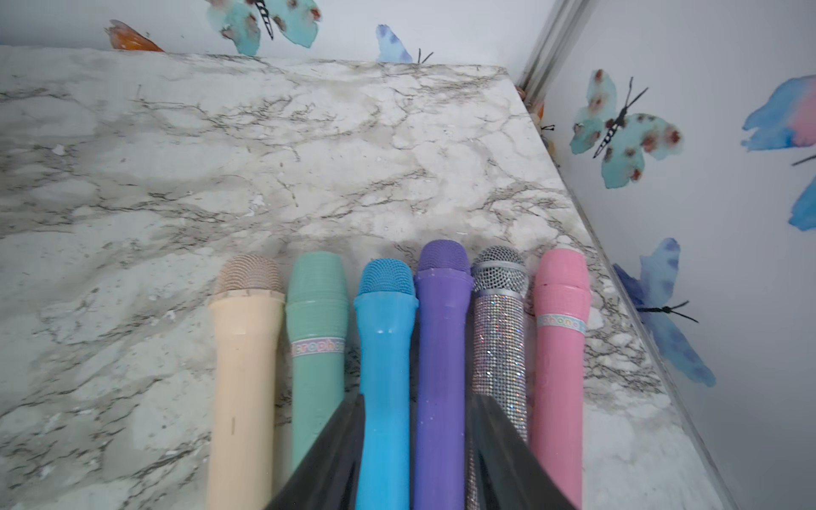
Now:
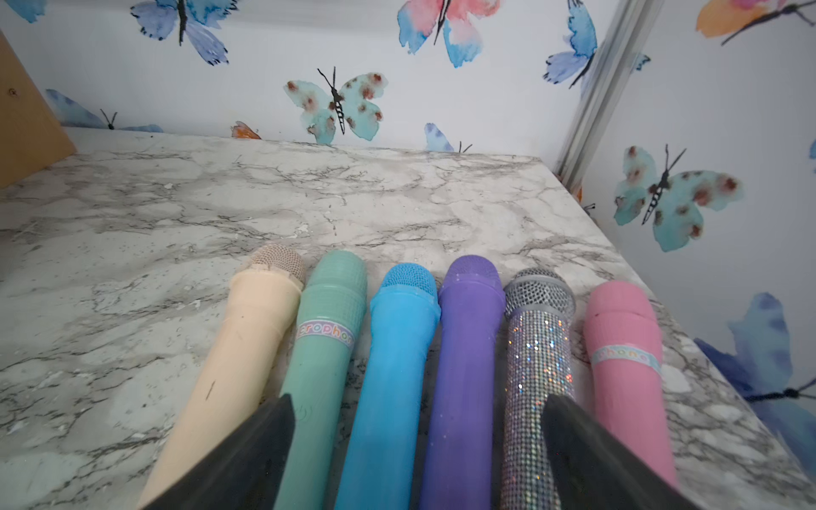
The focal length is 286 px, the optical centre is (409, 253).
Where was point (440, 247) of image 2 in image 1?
[408, 210]
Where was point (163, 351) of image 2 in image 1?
[158, 372]
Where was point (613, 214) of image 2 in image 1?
[569, 141]
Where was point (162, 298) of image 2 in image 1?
[129, 315]
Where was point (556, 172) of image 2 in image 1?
[521, 86]
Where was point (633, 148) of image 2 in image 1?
[600, 72]
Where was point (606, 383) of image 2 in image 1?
[546, 344]
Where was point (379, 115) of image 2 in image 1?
[316, 13]
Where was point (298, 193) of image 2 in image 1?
[238, 148]
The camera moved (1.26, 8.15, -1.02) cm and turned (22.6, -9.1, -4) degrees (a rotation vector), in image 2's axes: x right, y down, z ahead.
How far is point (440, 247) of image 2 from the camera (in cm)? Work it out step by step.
In image 1: (408, 210)
Lens distortion: small
Corrected for the turn = (408, 210) rotated by (-22.6, 9.1, 4) degrees = (454, 327)
Parallax in y = 327 - 247 = 80 px
Pixels from centre = 327 - 253 = 74 px
Depth = (focal length · move down - pixels from centre · move ahead) / parallax = (286 · 8.15 - 74 · (-1.02)) / 80 = (2330.9 - (-75.48)) / 80 = 2406.38 / 80 = 30.1 cm
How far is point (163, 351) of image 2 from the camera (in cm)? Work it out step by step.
In image 1: (158, 372)
Lens distortion: small
Corrected for the turn = (158, 372) rotated by (-22.6, 9.1, 4) degrees = (166, 487)
Parallax in y = 487 - 351 = 136 px
Pixels from centre = 487 - 253 = 234 px
Depth = (focal length · move down - pixels from centre · move ahead) / parallax = (286 · 8.15 - 234 · (-1.02)) / 136 = (2330.9 - (-238.68)) / 136 = 2569.58 / 136 = 18.9 cm
